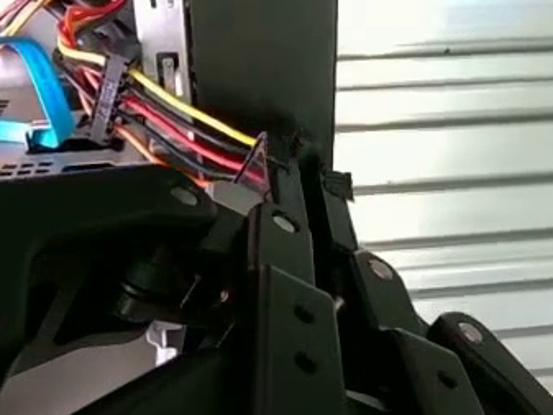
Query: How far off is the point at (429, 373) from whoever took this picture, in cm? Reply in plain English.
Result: In camera coordinates, the point at (429, 373) has a depth of 9.4 cm.
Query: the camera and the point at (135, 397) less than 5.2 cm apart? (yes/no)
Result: No.
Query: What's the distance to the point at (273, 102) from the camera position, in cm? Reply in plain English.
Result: The point at (273, 102) sits 16.8 cm from the camera.
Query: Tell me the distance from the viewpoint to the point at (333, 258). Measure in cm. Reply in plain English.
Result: The point at (333, 258) has a depth from the camera of 13.8 cm.
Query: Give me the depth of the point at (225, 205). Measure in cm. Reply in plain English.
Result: Measured from the camera, the point at (225, 205) is 13.1 cm away.
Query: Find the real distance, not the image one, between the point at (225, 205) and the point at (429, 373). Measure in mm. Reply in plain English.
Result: The real-world distance between the point at (225, 205) and the point at (429, 373) is approximately 55 mm.
